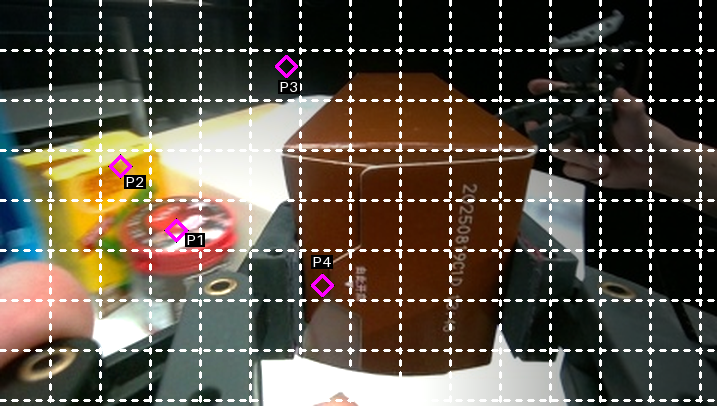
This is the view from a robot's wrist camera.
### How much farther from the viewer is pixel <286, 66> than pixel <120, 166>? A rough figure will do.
by 1304 mm

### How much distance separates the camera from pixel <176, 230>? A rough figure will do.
About 217 mm.

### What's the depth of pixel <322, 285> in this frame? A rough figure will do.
I'd estimate 83 mm.

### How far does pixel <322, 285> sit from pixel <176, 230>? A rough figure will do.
I get 167 mm.

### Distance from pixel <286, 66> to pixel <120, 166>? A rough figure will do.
Looks like 1423 mm.

